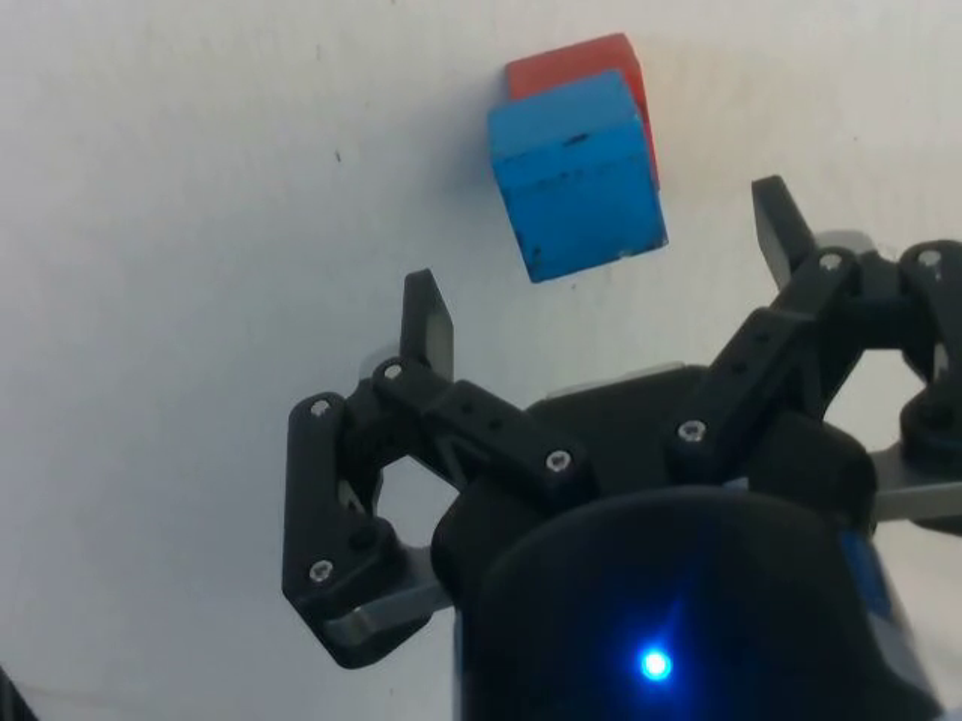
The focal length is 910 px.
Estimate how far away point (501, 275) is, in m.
0.43
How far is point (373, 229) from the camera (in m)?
0.41
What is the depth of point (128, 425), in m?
0.47
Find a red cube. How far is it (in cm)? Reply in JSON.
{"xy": [580, 69], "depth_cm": 34.2}
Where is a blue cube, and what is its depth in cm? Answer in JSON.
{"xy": [577, 177], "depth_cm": 29.6}
